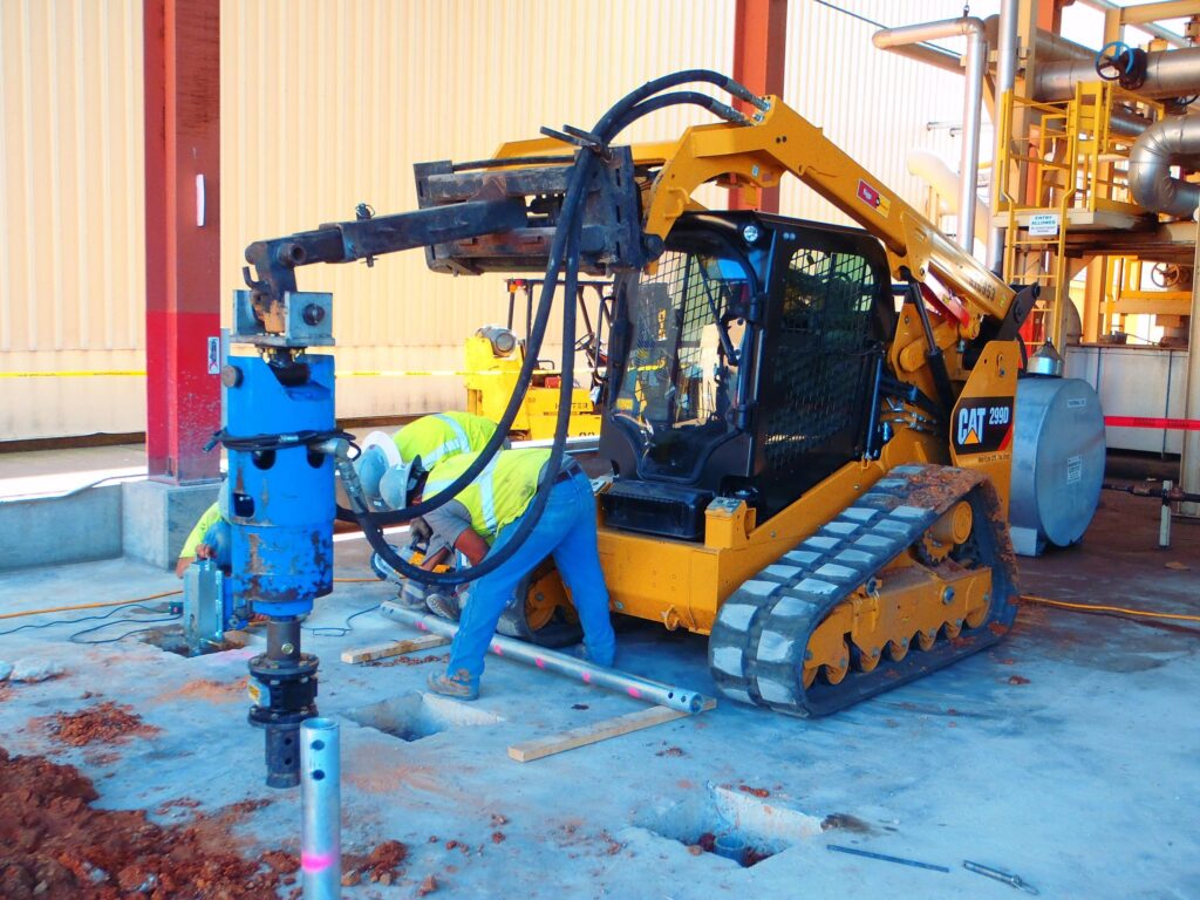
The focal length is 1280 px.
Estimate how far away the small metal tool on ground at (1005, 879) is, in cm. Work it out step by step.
Endpoints: (962, 861), (1038, 890)
Physical size ≈ 27.7 cm
Size in pixels = √((1038 − 962)² + (890 − 861)²) = 81 px
Distance = focal length × physical size / size in pixels = 1280 × 27.7 / 81 = 437.7 cm
